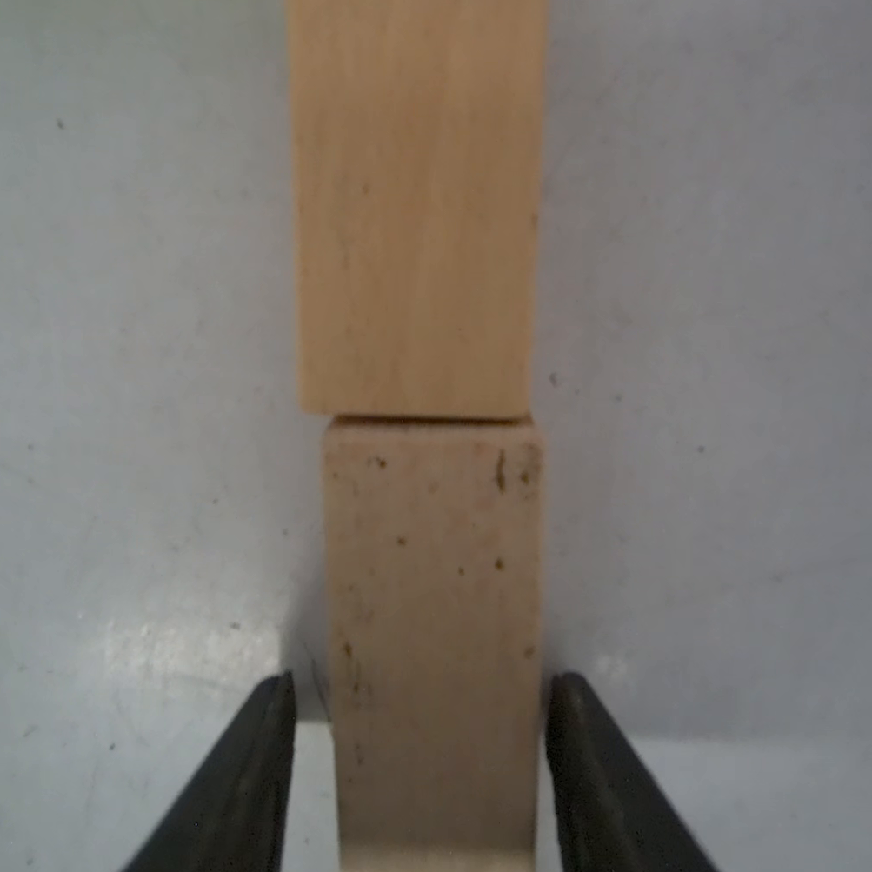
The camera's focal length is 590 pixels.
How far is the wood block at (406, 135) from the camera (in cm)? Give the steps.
Actual size: about 2.8 cm
Opposite edges: (294, 135), (541, 135)
Size in the image = 541 - 294 = 247 px
Depth = focal length * actual size / size in the image = 590 * 2.8 / 247 = 6.7 cm
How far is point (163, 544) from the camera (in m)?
0.09
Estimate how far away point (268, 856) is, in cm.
8.3
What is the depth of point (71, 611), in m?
0.10
